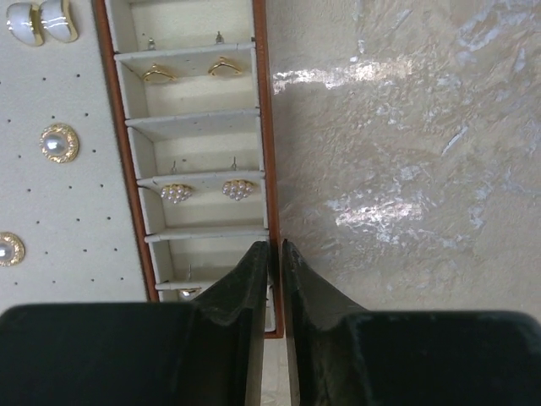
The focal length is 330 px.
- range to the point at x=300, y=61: 5.7 inches
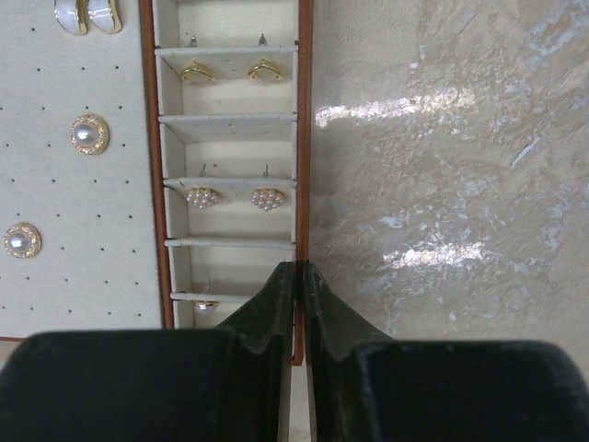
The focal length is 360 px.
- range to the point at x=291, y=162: 6.2 inches
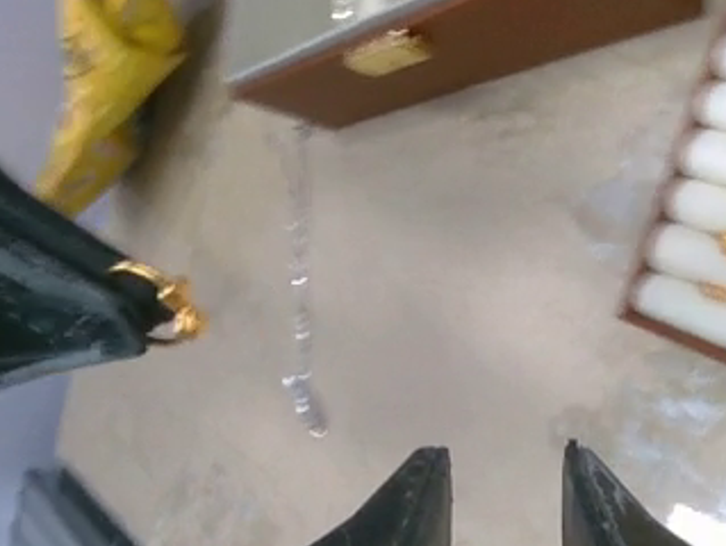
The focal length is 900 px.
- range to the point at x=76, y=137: 23.0 inches
